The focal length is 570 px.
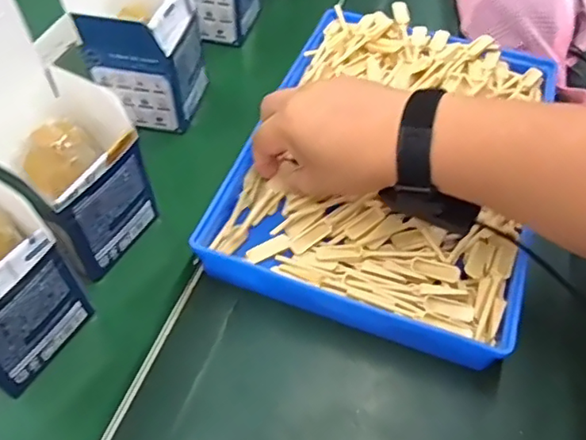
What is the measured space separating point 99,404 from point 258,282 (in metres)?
0.145

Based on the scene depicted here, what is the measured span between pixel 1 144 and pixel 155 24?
0.505 feet

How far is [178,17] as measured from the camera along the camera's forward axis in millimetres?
494

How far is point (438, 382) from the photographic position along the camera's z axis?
398 mm

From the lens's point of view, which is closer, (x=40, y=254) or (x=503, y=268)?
(x=40, y=254)

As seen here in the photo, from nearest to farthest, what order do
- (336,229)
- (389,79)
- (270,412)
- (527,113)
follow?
(527,113), (270,412), (336,229), (389,79)

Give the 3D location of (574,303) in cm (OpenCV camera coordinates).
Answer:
(20.1, 5.9, 40.9)

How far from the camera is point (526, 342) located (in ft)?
1.313

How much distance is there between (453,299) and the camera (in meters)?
0.411

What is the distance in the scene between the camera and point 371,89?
39.5 cm

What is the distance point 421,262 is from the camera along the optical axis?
428 mm

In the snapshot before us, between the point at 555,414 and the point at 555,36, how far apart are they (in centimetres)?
36.8

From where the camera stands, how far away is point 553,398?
387 mm

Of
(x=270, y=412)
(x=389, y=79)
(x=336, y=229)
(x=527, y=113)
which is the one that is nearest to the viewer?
(x=527, y=113)

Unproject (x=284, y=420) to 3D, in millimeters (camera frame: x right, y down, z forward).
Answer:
(-6, 133, 380)

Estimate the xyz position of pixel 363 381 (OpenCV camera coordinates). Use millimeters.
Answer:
(49, 113, 399)

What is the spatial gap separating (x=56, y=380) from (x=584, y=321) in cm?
38.0

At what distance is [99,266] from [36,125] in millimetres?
115

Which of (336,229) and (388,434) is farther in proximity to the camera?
(336,229)

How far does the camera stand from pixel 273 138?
0.412 metres

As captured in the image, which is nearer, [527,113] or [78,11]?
[527,113]

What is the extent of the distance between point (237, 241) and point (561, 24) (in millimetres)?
397

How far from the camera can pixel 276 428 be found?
377 mm
